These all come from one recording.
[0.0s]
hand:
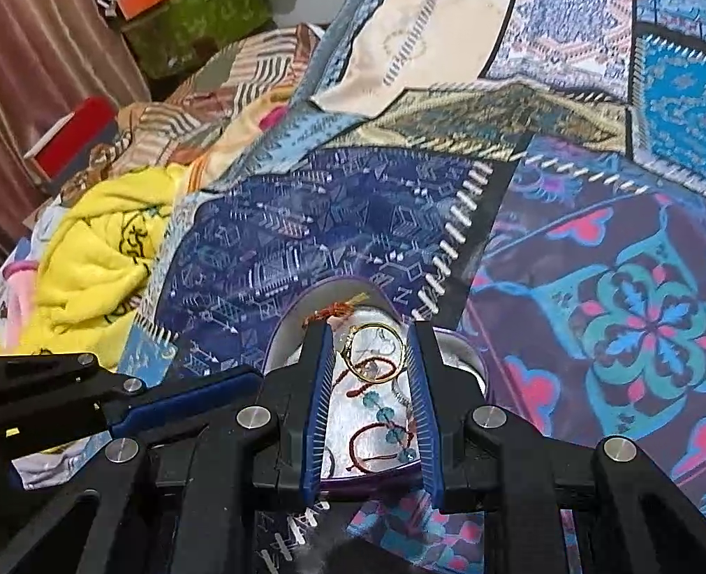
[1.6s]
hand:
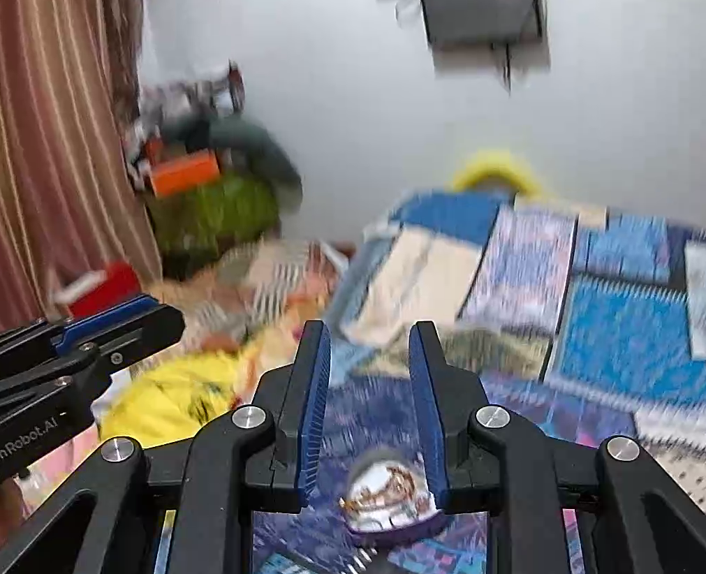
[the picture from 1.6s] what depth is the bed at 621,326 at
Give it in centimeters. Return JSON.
{"answer_cm": 59.5}
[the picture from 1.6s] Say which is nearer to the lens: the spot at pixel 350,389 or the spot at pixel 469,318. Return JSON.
{"answer": "spot at pixel 350,389"}
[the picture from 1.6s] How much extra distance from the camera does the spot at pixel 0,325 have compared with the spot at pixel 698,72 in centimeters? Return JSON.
{"answer_cm": 38.7}
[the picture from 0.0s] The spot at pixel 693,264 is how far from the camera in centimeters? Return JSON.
{"answer_cm": 17.3}
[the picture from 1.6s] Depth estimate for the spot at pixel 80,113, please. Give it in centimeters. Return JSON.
{"answer_cm": 156.4}
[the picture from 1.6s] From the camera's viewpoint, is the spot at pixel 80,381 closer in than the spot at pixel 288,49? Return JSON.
{"answer": true}
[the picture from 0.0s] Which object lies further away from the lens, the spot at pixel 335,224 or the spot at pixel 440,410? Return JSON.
{"answer": "spot at pixel 335,224"}
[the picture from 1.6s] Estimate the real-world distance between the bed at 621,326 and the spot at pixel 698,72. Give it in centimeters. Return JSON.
{"answer_cm": 105.4}
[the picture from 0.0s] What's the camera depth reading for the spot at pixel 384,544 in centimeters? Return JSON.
{"answer_cm": 16.0}
